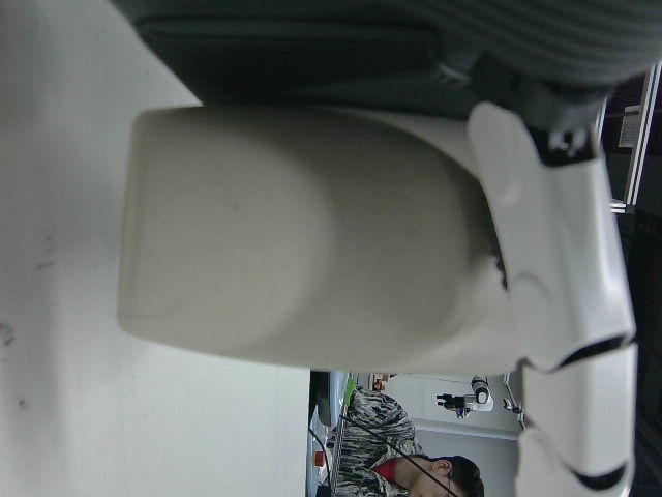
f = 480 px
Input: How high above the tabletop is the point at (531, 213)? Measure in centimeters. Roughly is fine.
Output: 13
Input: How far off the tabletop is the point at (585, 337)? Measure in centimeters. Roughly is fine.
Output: 14
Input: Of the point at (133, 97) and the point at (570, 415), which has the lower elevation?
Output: point at (133, 97)
